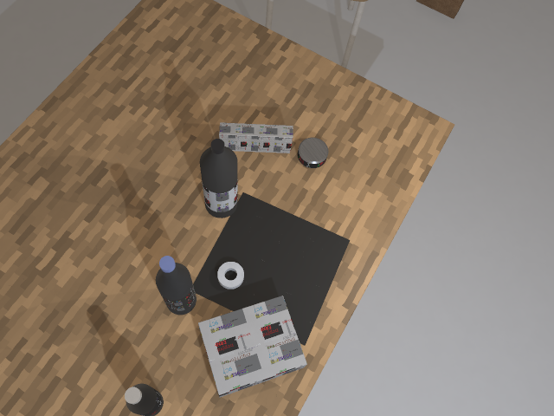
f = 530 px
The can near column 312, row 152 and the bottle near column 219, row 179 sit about 0.37 metres from each other.
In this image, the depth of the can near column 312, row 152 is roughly 1.47 metres.
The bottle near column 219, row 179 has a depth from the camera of 1.20 metres.
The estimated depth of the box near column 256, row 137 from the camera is 1.43 metres.
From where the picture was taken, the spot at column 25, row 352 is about 1.24 metres away.
